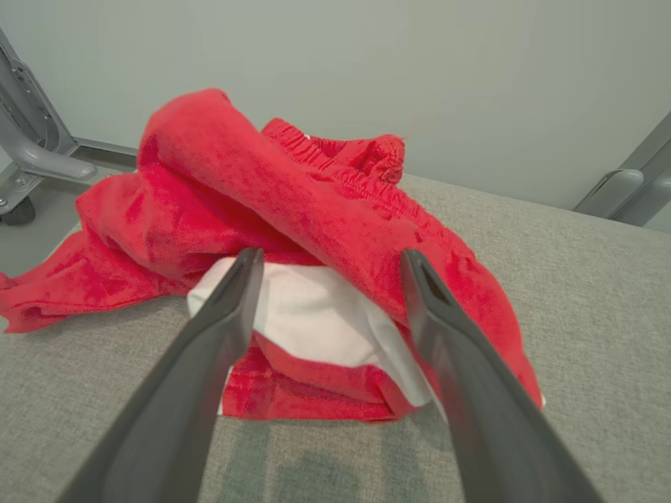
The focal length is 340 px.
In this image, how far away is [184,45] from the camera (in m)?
0.466

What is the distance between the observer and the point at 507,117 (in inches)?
17.67

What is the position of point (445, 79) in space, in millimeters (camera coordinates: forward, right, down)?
(429, 141, -219)

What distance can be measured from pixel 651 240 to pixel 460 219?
134mm

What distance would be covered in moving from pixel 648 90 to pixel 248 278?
1.713 ft

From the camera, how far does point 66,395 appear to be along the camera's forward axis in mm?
152

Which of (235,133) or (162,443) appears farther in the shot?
(235,133)

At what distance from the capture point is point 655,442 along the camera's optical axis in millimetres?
150

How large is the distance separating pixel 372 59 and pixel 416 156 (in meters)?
0.162

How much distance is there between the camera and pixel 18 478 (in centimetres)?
13.2

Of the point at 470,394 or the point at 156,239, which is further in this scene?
the point at 156,239

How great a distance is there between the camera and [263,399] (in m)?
0.143

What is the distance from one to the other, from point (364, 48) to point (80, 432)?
0.461 m

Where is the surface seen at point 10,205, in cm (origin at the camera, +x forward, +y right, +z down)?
(59.0, -61.0, -8.7)

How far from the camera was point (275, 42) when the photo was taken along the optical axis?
0.436m

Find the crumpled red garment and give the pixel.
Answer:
(307, 202)

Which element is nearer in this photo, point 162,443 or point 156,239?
point 162,443

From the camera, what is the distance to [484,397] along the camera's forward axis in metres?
0.064
